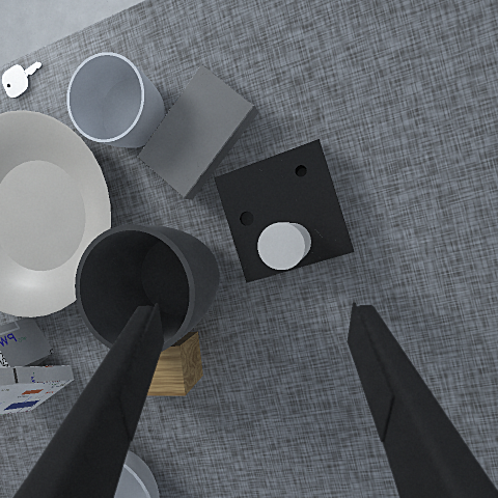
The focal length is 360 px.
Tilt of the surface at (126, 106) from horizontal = 0°
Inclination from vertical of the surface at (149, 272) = 90°
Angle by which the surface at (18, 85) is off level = 0°
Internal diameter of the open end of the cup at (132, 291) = 3 in
